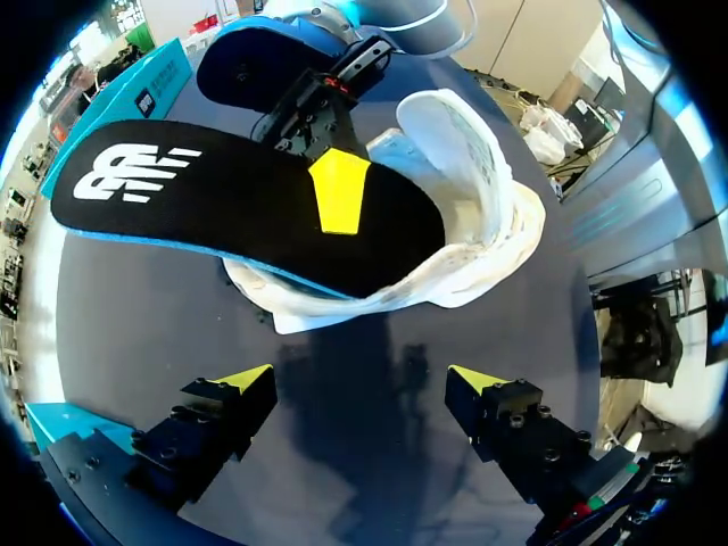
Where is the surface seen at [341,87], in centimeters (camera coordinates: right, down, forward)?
(-1.2, -11.5, 11.0)

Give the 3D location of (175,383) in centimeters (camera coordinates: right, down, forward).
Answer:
(-19.3, 10.9, 17.6)

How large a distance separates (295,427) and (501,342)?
0.21 meters

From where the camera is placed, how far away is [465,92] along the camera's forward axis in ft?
1.03

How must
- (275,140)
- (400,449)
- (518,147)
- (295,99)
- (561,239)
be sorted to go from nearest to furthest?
1. (295,99)
2. (275,140)
3. (400,449)
4. (561,239)
5. (518,147)

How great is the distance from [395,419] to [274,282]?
0.16 metres

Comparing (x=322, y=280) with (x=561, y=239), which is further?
(x=561, y=239)

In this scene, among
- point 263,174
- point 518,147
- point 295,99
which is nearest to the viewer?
point 263,174

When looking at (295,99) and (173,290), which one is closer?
(295,99)

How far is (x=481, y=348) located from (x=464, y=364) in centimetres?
2.4

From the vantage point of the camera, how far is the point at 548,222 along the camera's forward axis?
0.815ft

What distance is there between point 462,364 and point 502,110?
1.446 feet

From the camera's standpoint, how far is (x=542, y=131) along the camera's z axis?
124.5 cm

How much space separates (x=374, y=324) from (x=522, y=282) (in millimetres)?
171

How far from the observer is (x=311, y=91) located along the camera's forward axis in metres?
0.11

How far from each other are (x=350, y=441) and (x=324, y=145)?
221mm

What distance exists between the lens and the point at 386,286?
12.3cm

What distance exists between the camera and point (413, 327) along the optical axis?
20.7 cm

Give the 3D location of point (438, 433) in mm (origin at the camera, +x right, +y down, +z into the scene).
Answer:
(71, 145, 182)

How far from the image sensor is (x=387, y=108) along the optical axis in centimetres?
27.8

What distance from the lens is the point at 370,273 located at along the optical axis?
0.12 meters

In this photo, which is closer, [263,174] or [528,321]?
[263,174]

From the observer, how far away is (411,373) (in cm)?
19.6
